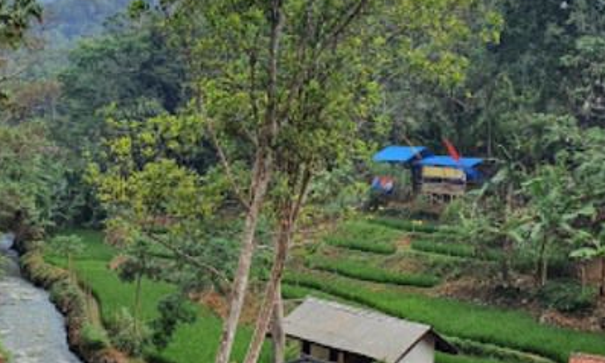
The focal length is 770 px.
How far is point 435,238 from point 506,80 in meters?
7.97

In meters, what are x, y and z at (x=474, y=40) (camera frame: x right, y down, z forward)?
(8.53, -7.00, 39.65)

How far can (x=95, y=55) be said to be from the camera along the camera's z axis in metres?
47.0

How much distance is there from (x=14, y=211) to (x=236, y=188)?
2991 centimetres

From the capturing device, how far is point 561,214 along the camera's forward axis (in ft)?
85.0

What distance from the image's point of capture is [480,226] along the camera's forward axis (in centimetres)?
2784

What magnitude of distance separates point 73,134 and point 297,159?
129 ft

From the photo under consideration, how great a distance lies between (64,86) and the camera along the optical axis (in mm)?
48362

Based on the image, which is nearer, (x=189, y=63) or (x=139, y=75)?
(x=189, y=63)

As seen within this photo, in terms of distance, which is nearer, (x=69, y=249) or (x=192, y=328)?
(x=192, y=328)

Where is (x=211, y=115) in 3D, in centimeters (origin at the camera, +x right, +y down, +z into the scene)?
(-109, -78, 915)

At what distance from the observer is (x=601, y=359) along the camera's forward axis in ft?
57.4

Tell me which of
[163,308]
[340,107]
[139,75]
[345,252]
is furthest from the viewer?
[139,75]

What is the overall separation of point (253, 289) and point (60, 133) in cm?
2756

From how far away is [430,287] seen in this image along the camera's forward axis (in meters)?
28.5

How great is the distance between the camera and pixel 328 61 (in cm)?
866

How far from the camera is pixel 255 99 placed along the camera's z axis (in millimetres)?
8635

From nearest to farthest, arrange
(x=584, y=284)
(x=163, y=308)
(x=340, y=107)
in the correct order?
1. (x=340, y=107)
2. (x=163, y=308)
3. (x=584, y=284)

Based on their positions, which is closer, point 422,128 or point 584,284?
point 584,284

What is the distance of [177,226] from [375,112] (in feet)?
9.36

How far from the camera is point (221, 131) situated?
9.28m

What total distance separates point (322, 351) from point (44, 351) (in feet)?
26.5

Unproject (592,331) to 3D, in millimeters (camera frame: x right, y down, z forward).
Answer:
(8557, 4467, 23364)
